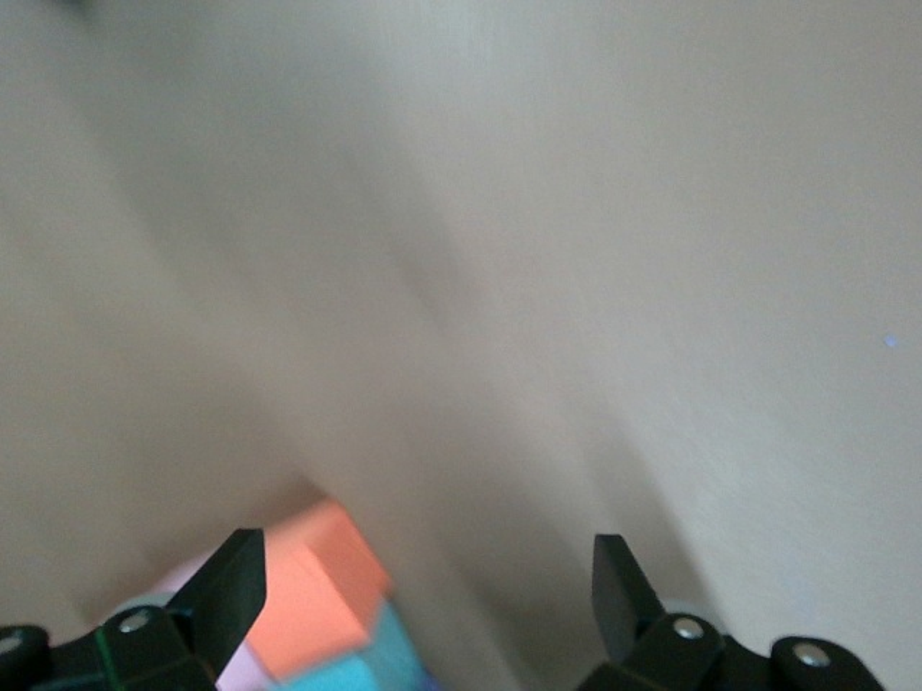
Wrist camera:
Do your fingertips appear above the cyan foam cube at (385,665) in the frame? Yes.
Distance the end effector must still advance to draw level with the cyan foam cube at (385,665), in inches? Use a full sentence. The fingertips would draw level with the cyan foam cube at (385,665) after a forward move of 5.7 inches.
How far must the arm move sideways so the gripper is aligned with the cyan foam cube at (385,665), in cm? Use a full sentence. Compared with the fingertips, the cyan foam cube at (385,665) sits off to the side by 3.6 centimetres left.
